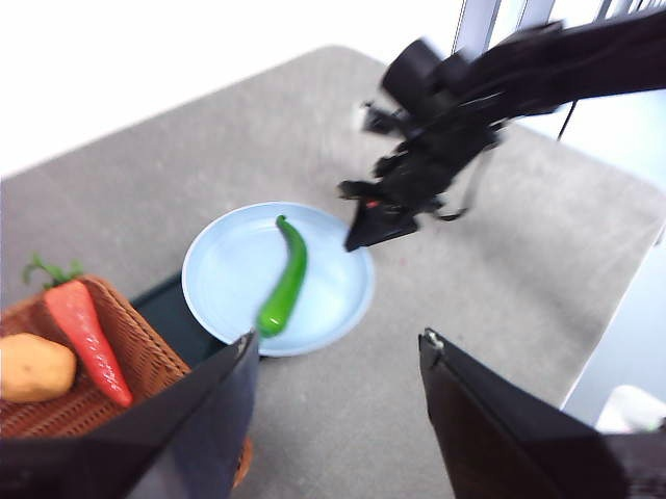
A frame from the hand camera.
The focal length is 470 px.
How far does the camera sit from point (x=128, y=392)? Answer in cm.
~47.0 centimeters
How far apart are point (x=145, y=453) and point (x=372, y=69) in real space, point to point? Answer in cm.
~107.0 centimeters
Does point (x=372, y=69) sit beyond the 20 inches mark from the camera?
yes
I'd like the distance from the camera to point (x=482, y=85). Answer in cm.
~41.6 centimeters
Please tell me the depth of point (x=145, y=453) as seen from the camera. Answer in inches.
~2.8 inches
